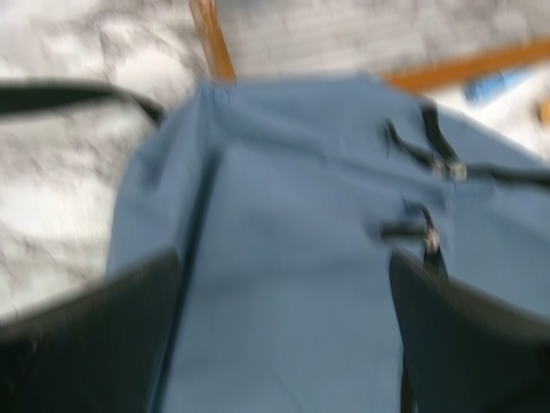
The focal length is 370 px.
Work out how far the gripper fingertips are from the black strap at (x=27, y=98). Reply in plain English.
The gap between the jaw tips and the black strap at (x=27, y=98) is about 9.4 inches.
